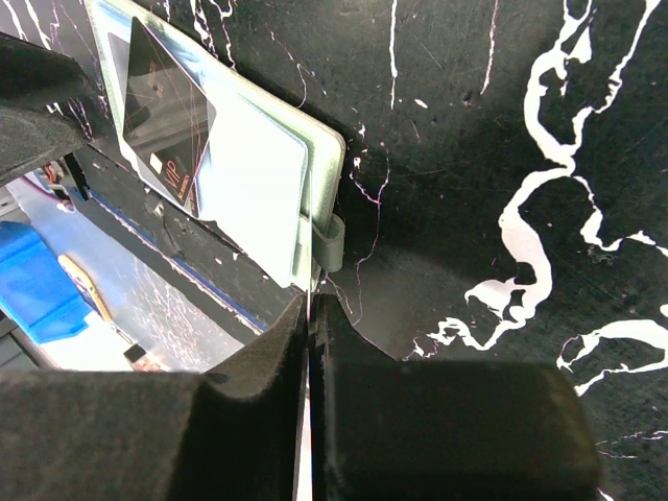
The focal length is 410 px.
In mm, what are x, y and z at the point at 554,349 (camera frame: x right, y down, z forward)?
(78, 34, 144)

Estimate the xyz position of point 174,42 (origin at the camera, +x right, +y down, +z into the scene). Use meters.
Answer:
(-0.067, -0.088, 0.169)

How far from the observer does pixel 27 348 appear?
7.401 ft

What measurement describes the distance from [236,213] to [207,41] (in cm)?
7.7

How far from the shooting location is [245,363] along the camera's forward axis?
0.08 m

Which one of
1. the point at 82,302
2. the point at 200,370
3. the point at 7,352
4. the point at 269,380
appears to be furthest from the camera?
the point at 7,352

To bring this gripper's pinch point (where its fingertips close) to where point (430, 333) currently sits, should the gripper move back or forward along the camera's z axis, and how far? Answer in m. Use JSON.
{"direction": "forward", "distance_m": 0.034}

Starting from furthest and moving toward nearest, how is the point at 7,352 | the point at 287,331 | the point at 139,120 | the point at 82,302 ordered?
the point at 7,352 → the point at 82,302 → the point at 139,120 → the point at 287,331

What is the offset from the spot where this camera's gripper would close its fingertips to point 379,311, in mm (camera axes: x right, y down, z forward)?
(30, 11, 50)

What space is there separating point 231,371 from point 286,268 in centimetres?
12.3

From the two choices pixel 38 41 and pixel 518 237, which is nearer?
pixel 518 237

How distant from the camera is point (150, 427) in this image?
0.03 m

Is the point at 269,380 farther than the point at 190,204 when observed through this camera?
No

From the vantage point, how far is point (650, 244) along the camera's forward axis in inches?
4.14

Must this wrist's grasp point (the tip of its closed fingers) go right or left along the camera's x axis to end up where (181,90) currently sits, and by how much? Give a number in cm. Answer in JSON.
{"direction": "left", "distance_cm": 5.8}

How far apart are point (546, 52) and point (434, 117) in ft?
0.11

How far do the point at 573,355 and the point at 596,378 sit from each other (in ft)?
0.04

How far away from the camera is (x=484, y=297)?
5.97 inches

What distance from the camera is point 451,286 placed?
159 mm

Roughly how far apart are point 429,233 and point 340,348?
7.2 cm

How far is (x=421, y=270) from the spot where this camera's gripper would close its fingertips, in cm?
4.6

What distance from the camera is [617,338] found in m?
0.13

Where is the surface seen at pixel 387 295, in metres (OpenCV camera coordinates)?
(0.024, 0.019, 0.188)

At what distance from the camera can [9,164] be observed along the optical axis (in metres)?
0.15

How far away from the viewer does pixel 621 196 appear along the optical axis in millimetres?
103

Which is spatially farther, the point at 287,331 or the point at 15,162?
the point at 15,162

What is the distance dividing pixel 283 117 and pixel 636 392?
0.15 m
